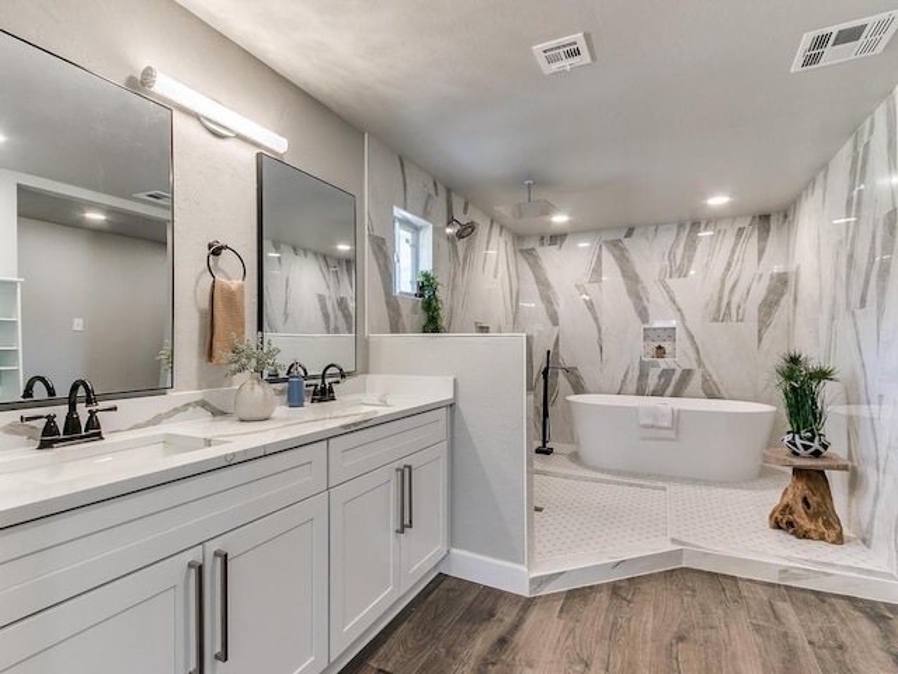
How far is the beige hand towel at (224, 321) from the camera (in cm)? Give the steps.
Endpoints: (225, 279), (223, 364)
Real span: about 33.0 cm
Span in pixels = sqrt((225 - 223)^2 + (364 - 279)^2) = 85 px
Focal length: about 460 px
Distance = focal length * real span / span in pixels = 460 * 33.0 / 85 = 178.6 cm
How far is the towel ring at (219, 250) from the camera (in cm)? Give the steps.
Endpoints: (214, 240), (214, 276)
Real span: about 14.4 cm
Span in pixels = 276 - 240 = 36 px
Distance = focal length * real span / span in pixels = 460 * 14.4 / 36 = 184.0 cm
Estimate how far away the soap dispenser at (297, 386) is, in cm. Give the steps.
Endpoints: (297, 360), (297, 407)
Real span: about 21.4 cm
Span in pixels = 407 - 360 = 47 px
Distance = focal length * real span / span in pixels = 460 * 21.4 / 47 = 209.4 cm
